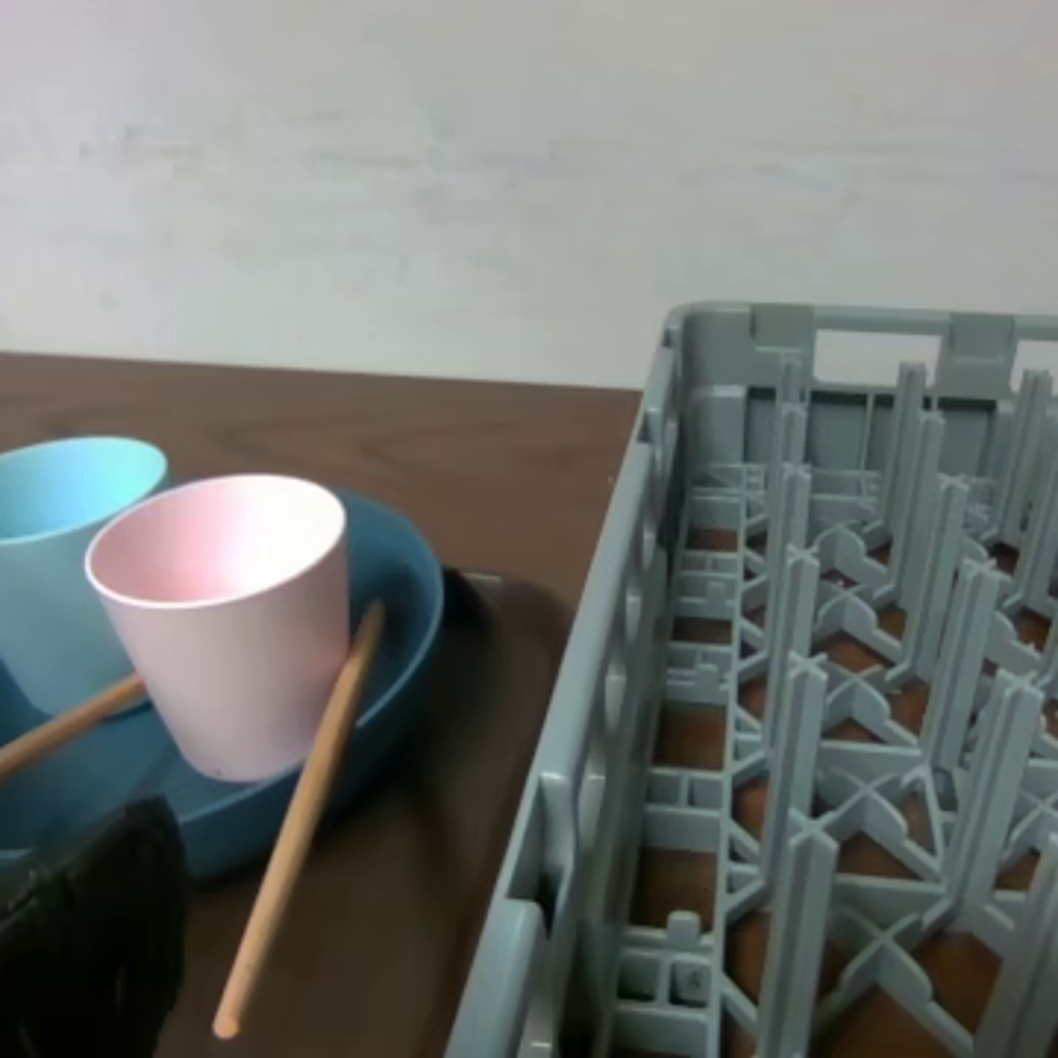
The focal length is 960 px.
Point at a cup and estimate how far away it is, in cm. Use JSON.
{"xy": [221, 559], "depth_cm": 32.8}
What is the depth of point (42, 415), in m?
0.59
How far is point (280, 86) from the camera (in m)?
0.56
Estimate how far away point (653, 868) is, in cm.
29.0
